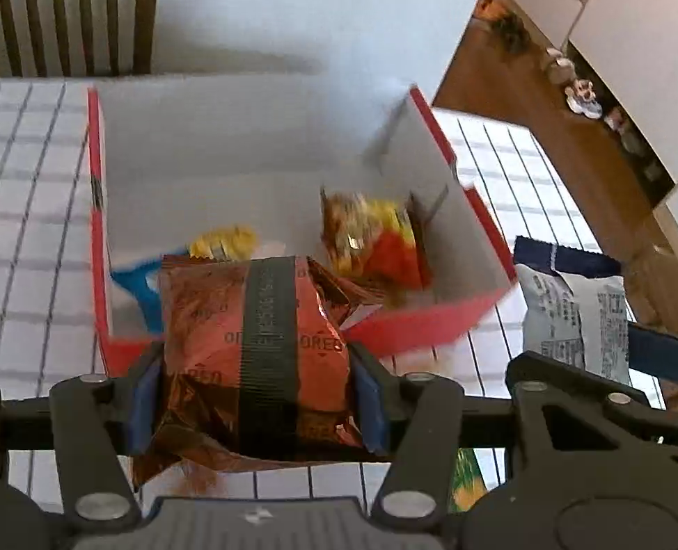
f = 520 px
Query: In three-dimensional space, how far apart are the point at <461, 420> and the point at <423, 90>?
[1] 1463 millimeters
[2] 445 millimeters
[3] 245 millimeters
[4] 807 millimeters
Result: 1
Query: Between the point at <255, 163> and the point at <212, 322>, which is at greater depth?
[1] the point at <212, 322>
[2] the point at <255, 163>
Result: 2
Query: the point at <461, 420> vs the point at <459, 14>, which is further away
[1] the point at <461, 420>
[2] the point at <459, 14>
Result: 2
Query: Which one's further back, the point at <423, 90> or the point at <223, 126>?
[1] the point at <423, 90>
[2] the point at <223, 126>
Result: 1
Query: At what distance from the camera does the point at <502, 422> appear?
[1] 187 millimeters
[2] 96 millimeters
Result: 2
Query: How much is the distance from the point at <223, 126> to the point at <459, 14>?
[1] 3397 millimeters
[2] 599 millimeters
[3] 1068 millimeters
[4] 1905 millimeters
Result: 3
